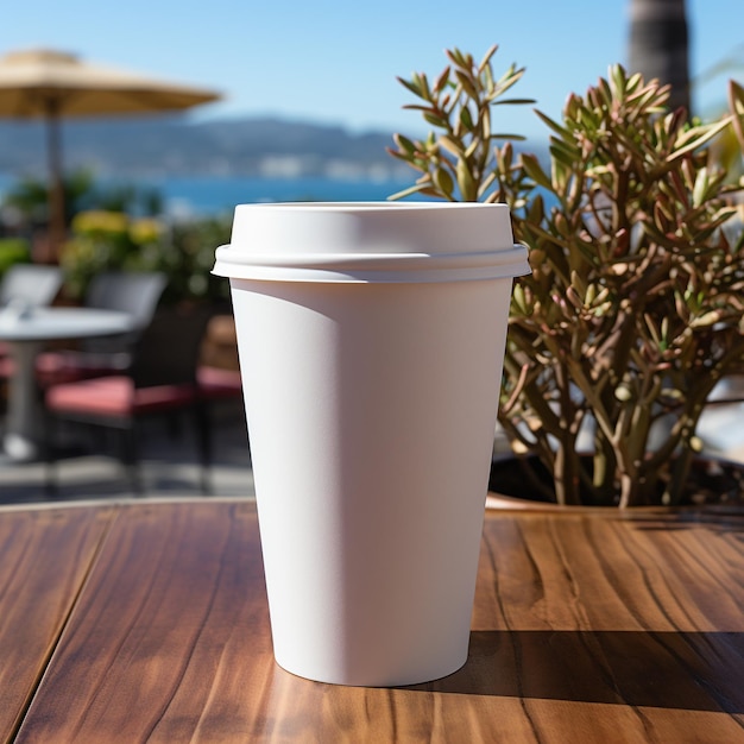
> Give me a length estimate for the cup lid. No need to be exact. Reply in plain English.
I'd guess 92 mm.
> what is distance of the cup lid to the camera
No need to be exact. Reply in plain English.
About 500 mm from the camera.
